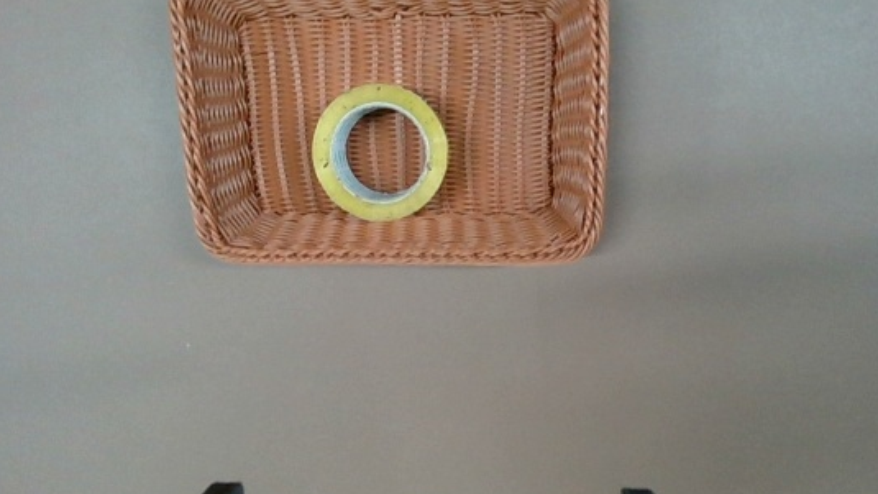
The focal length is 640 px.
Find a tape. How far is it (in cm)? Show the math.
Location: (374, 205)
Edges: (379, 84), (379, 220)
Size in the image = 220 − 84 = 136 px
Actual size ≈ 11.1 cm
Distance from the camera = focal length × actual size / size in the image = 640 × 11.1 / 136 = 52.2 cm
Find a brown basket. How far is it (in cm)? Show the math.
Location: (491, 33)
Edges: (179, 106), (606, 106)
Size in the image = 606 − 179 = 427 px
Actual size ≈ 34.5 cm
Distance from the camera = focal length × actual size / size in the image = 640 × 34.5 / 427 = 51.7 cm
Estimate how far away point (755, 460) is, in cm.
64.6
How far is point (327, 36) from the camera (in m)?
0.553
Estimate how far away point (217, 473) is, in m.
0.659
